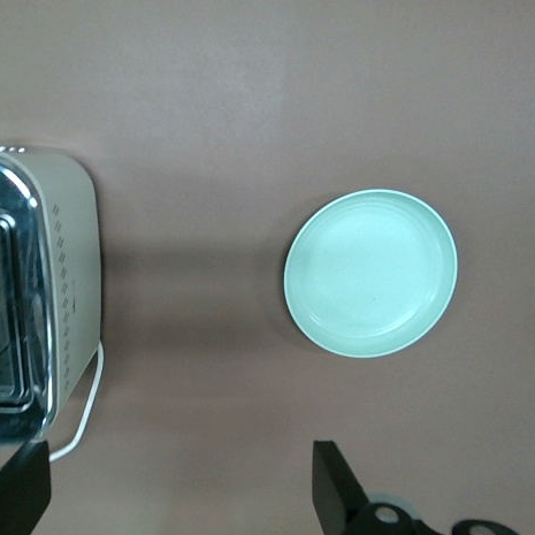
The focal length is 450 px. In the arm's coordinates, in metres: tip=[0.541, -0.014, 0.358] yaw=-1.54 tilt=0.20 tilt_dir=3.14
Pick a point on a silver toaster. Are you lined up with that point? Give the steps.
Silver toaster: pixel (66, 265)
Where the gripper would land: (204, 243)
Error right in the picture ≈ -0.117 m
Error up in the picture ≈ 0.012 m (measured in the arm's xy plane; from this camera angle, the point appears below the landing spot)
Picture right, in the arm's axes = (cos(yaw), sin(yaw)) = (cos(-1.54), sin(-1.54)) = (0.031, -1.000)
Picture up, in the arm's axes = (-sin(yaw), cos(yaw)) = (1.000, 0.031)
Move = error right × picture right + error up × picture up = -0.117 × (0.031, -1.000) + 0.012 × (1.000, 0.031) = (0.008, 0.117) m
Target = tip + move = (0.541, -0.014) + (0.008, 0.117) = (0.549, 0.103) m
Length of the move = √(0.008² + 0.117²) = 0.117 m
Lined up (within 0.02 m)? 0.117 ≥ 0.02, so no
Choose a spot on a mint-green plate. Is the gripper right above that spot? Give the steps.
Mint-green plate: pixel (372, 272)
Where the gripper would land: (204, 243)
Error right in the picture ≈ 0.198 m
Error up in the picture ≈ -0.037 m
Picture right, in the arm's axes = (cos(yaw), sin(yaw)) = (cos(-1.54), sin(-1.54)) = (0.031, -1.000)
Picture up, in the arm's axes = (-sin(yaw), cos(yaw)) = (1.000, 0.031)
Move = error right × picture right + error up × picture up = 0.198 × (0.031, -1.000) + (-0.037) × (1.000, 0.031) = (-0.031, -0.199) m
Target = tip + move = (0.541, -0.014) + (-0.031, -0.199) = (0.510, -0.213) m
Length of the move = √((-0.031)² + (-0.199)²) = 0.201 m
Lined up (within 0.02 m)? 0.201 ≥ 0.02, so no
